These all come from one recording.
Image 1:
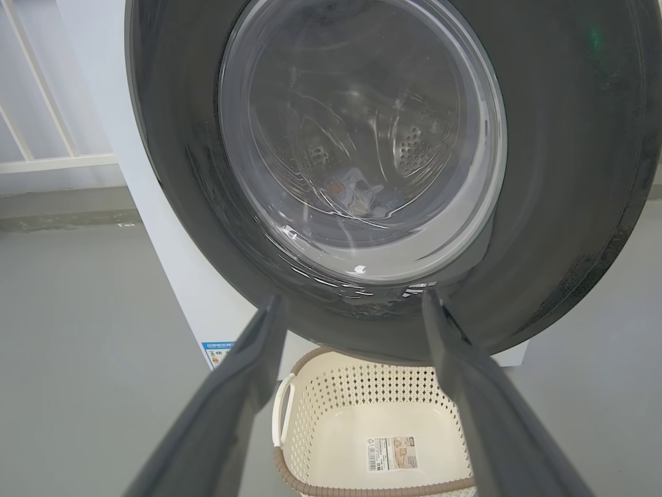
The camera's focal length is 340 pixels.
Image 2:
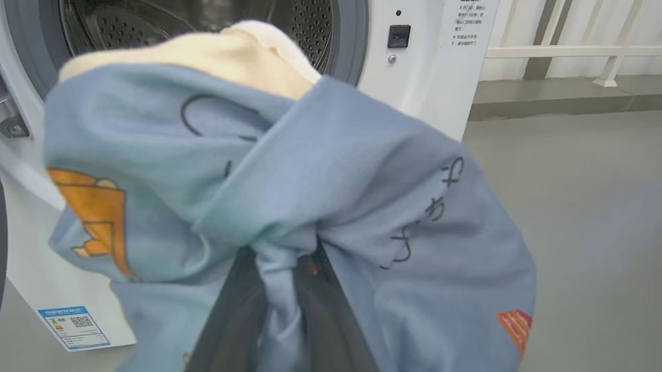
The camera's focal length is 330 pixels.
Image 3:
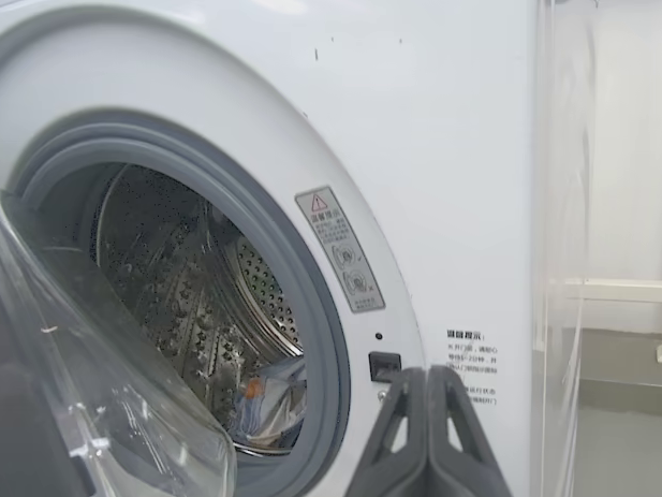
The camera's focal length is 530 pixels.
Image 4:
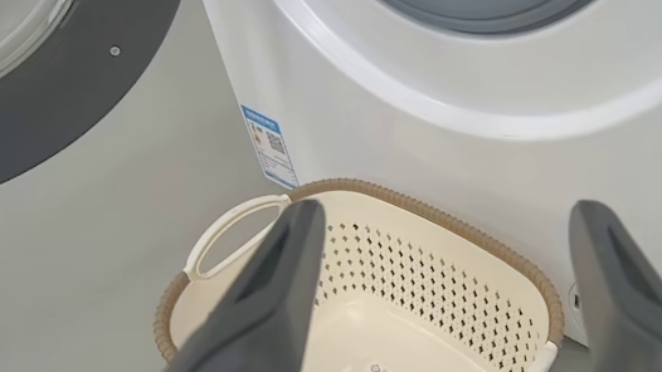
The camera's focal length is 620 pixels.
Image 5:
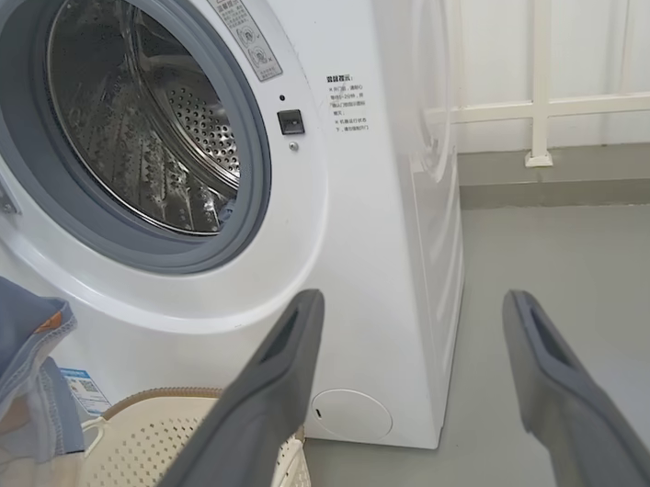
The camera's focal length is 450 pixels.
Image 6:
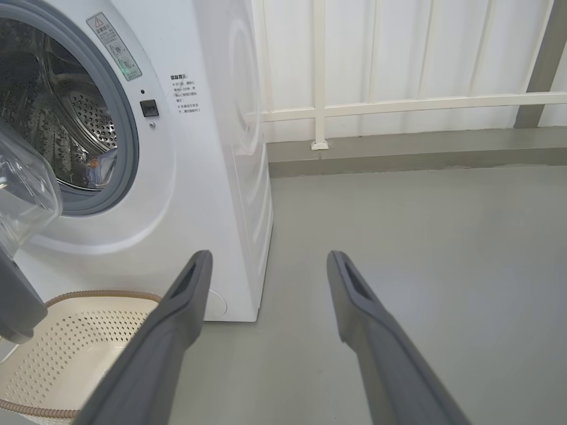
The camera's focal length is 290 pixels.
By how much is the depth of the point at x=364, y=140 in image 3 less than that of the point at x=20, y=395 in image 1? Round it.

41 centimeters.

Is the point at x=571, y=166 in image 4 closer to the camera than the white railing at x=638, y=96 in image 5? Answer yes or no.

Yes.

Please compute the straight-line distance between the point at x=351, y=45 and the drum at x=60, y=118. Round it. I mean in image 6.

89 centimeters.

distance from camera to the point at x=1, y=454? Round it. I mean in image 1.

57 centimeters.

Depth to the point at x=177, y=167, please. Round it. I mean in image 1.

37 centimeters.

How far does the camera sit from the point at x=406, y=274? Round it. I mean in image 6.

67 centimeters.

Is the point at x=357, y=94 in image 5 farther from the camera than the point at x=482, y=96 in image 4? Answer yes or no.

No.

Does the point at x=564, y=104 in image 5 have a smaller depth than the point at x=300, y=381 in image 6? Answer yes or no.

No.

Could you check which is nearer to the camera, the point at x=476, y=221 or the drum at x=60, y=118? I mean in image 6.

The drum at x=60, y=118.

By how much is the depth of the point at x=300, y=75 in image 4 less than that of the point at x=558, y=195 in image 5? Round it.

42 centimeters.

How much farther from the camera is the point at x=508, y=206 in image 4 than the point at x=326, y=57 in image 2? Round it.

13 centimeters.

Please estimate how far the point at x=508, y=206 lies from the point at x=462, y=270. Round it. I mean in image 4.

7 centimeters.

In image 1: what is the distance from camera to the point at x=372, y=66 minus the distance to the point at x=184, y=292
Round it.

-15 centimeters.

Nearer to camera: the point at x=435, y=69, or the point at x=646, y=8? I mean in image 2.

The point at x=435, y=69.

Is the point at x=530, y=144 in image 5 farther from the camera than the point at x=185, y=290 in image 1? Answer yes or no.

Yes.

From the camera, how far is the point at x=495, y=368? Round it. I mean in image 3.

25 centimeters.

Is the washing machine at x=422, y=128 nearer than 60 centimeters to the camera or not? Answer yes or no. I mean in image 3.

Yes.

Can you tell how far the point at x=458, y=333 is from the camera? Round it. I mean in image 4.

55 centimeters.

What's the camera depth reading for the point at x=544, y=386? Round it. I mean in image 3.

27 centimeters.

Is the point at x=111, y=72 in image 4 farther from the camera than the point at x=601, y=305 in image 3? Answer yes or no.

No.

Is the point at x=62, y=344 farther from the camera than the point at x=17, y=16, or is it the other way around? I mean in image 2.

The point at x=62, y=344.

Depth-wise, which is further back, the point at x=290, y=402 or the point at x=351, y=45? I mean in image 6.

The point at x=351, y=45.

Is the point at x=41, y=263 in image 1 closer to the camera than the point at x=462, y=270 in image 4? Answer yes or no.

No.

